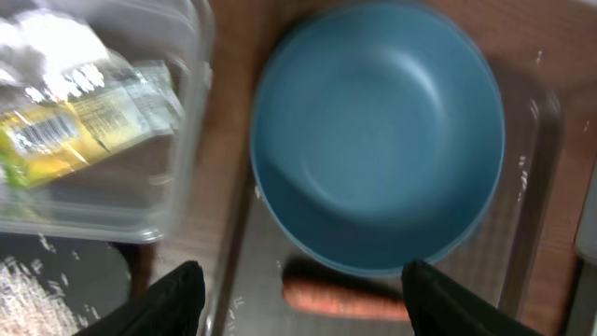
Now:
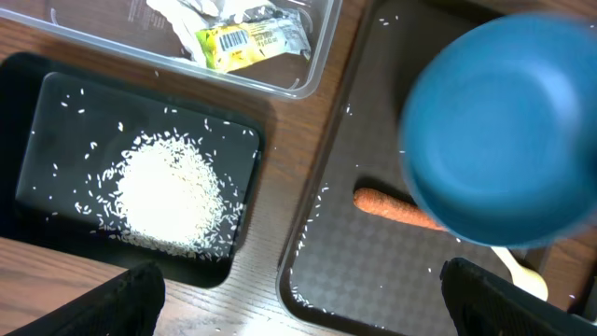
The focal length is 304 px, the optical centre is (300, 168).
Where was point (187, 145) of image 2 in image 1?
[17, 278]
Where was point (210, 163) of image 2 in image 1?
[59, 298]
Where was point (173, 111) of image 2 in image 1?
out of view
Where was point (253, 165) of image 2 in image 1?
[129, 289]
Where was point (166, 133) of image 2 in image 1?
out of view
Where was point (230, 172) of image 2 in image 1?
[95, 304]
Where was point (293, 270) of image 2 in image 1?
out of view
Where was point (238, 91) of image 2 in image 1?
[92, 187]
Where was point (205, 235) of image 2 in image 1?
out of view
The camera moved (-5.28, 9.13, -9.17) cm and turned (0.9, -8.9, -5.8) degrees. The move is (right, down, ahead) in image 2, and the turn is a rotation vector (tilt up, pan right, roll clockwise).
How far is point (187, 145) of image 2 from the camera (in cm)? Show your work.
In image 1: (17, 278)
Lens distortion: small
Without the rotation = (17, 278) rotated by (-0.9, 8.9, 5.8) degrees = (85, 246)
Parallax in x = 85 - 187 = -102 px
Pixels from centre = 85 - 300 = -215 px
Depth = (focal length * move right - pixels from centre * move ahead) / parallax = (304 * (-5.28) - (-215) * (-9.17)) / (-102) = (-1605.12 - 1971.55) / (-102) = -3576.67 / (-102) = 35.1 cm
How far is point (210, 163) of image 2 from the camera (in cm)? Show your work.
In image 1: (59, 298)
Lens distortion: small
Without the rotation = (59, 298) rotated by (-0.9, 8.9, 5.8) degrees = (116, 270)
Parallax in y = 270 - 163 = 107 px
Pixels from centre = 270 - 168 = 102 px
Depth = (focal length * move down - pixels from centre * move ahead) / parallax = (304 * 9.13 - 102 * (-9.17)) / 107 = (2775.52 - (-935.34)) / 107 = 3710.86 / 107 = 34.7 cm
